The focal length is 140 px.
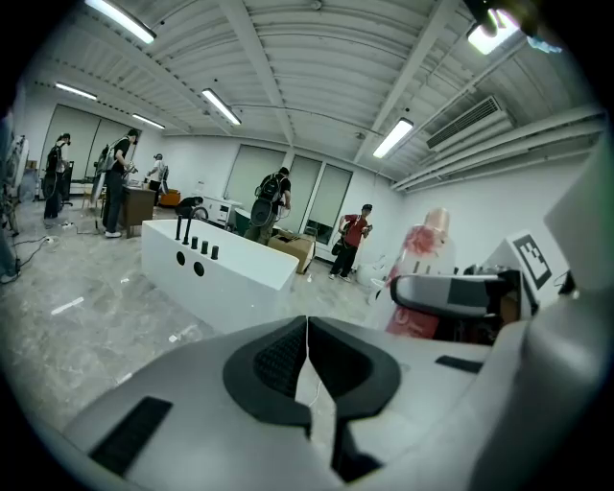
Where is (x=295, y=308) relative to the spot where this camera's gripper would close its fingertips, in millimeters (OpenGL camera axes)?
(-149, -746, -1646)

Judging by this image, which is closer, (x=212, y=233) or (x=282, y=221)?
(x=212, y=233)

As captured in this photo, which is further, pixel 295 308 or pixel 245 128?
pixel 245 128

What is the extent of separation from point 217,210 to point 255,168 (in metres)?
1.654

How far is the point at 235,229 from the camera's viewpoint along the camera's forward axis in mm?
3627

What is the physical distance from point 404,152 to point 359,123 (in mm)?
1122

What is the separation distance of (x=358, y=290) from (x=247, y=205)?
3.700m

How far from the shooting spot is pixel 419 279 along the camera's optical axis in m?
0.098

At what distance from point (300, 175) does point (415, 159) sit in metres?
2.865

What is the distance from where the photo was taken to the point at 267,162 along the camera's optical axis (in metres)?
3.822

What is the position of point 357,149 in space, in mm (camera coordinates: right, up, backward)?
(1205, 2317, -3007)

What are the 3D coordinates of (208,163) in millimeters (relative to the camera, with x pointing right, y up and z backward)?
(-3131, 2620, -3745)

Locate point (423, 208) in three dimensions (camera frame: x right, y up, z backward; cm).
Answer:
(256.5, 81.7, -265.0)

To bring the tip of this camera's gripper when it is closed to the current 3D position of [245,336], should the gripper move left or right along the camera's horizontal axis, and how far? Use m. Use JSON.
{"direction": "left", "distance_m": 0.047}

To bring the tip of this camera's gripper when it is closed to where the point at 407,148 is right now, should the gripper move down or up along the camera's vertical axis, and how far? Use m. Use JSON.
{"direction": "up", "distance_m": 1.948}

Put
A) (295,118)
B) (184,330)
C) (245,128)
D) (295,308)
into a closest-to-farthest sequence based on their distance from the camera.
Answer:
(184,330) < (295,308) < (295,118) < (245,128)

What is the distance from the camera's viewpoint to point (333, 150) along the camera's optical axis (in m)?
3.348

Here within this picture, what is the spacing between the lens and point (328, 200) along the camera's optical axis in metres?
3.883

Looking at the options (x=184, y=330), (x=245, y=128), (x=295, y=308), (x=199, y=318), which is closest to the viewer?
(x=184, y=330)

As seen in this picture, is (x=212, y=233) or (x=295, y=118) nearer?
(x=212, y=233)

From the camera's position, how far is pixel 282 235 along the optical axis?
10.412 ft

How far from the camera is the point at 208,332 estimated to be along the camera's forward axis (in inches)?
36.58

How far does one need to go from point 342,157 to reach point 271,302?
381.0 centimetres

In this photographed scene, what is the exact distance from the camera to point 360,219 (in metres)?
3.005

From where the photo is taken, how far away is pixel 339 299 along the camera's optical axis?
7.342 ft

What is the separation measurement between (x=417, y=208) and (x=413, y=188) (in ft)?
1.903

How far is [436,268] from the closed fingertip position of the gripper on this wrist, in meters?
0.122
